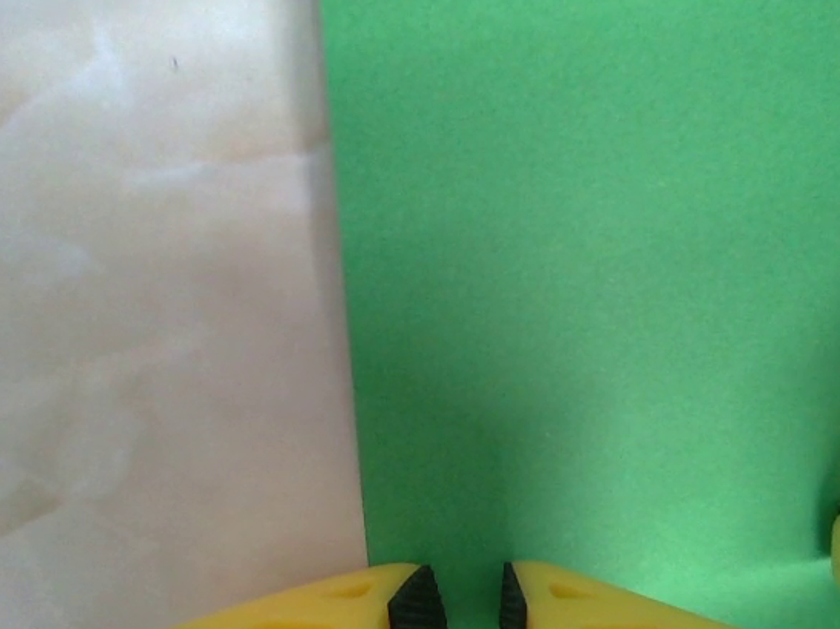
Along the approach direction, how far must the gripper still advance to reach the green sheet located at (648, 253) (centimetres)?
Approx. 0.9 centimeters.
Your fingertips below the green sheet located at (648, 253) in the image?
Yes.
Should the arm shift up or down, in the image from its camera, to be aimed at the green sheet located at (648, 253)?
Up.
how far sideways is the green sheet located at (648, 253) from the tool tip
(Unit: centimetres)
Right: 2.5 centimeters.
